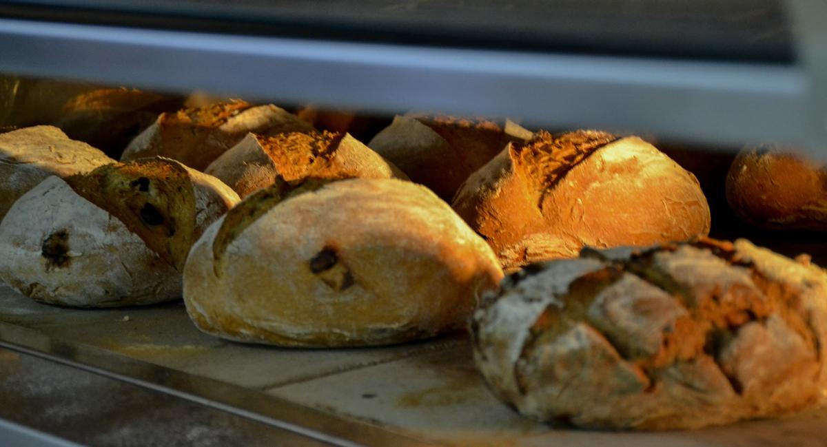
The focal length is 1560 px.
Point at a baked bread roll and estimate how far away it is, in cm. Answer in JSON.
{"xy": [338, 268], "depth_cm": 99.5}
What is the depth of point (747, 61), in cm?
59.9
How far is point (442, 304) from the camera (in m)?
1.008
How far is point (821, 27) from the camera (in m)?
0.580
